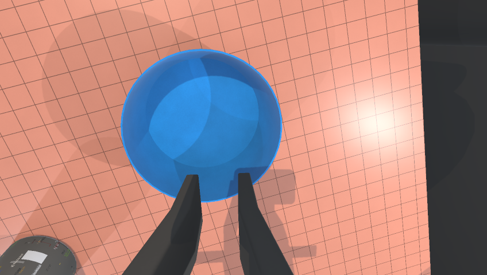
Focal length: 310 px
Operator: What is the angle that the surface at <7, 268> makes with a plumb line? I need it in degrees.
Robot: 0°.
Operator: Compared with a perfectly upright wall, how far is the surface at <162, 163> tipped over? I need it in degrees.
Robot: 14°.
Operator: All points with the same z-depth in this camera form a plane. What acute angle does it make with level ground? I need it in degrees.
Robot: 19°.
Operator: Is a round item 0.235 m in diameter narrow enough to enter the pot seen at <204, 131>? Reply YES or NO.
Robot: NO.
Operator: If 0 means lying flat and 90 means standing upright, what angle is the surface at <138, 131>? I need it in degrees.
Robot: 78°.
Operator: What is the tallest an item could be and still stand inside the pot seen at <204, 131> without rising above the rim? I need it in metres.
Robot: 0.057 m.
